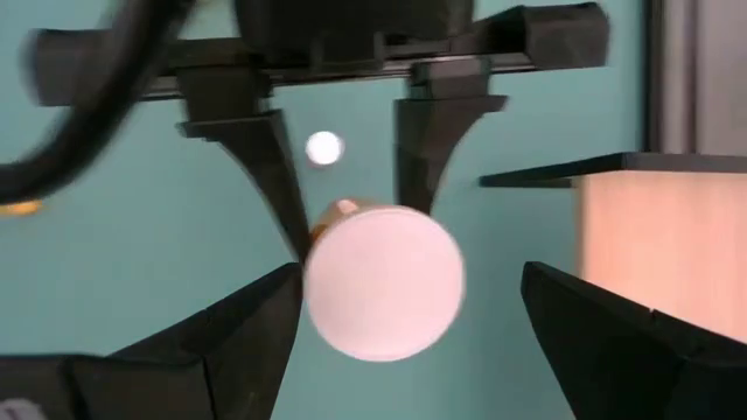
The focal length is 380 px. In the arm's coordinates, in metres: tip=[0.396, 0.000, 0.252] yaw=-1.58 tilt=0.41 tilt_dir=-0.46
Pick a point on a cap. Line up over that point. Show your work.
Cap: pixel (384, 284)
Spot straight below the gripper: (396, 267)
Error right in the picture ≈ -0.004 m
Error up in the picture ≈ -0.005 m
Picture right, in the arm's axes = (cos(yaw), sin(yaw)) = (cos(-1.58), sin(-1.58)) = (-0.009, -1.000)
Picture up, in the arm's axes = (-sin(yaw), cos(yaw)) = (1.000, -0.009)
Move = error right × picture right + error up × picture up = -0.004 × (-0.009, -1.000) + (-0.005) × (1.000, -0.009) = (-0.005, 0.004) m
Target = tip + move = (0.396, 0.000) + (-0.005, 0.004) = (0.391, 0.004) m
Length of the move = √((-0.005)² + 0.004²) = 0.006 m
Lined up before the move (within 0.02 m)? 0.006 < 0.02, so yes
